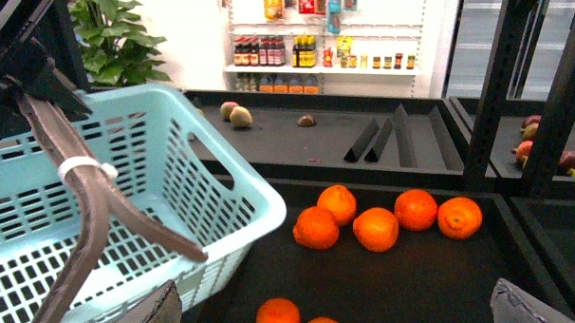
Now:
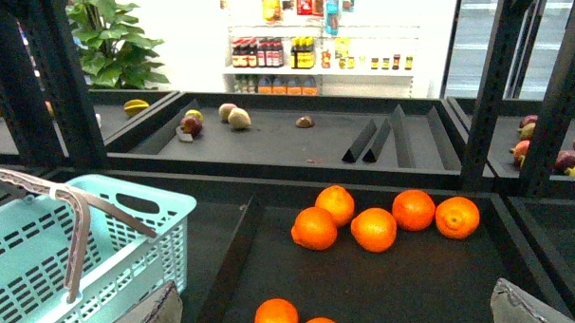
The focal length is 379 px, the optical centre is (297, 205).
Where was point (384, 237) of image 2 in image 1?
[386, 236]
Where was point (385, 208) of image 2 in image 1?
[387, 208]
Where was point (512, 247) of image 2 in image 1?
[515, 248]
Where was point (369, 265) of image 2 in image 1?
[371, 265]
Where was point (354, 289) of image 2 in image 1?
[356, 289]
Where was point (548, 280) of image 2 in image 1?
[551, 281]
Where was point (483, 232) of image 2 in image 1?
[485, 232]
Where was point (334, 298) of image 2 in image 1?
[336, 298]
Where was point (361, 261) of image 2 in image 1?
[363, 261]
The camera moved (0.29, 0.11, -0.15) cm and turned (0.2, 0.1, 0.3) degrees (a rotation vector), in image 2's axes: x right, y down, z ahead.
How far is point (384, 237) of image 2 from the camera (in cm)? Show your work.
Match in image 1: (386, 236)
Lens distortion: small
With the camera's turn undone = (386, 236) rotated by (-0.2, -0.1, -0.3) degrees = (385, 237)
Parallax in x = 385 - 384 = 1 px, too small to triangulate
Depth by eye: about 78.3 cm
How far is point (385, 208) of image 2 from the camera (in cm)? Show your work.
Match in image 1: (387, 208)
Lens distortion: small
With the camera's turn undone = (387, 208) rotated by (-0.2, -0.1, -0.3) degrees = (386, 209)
Parallax in x = 386 - 385 = 1 px, too small to triangulate
Depth by eye: about 91.6 cm
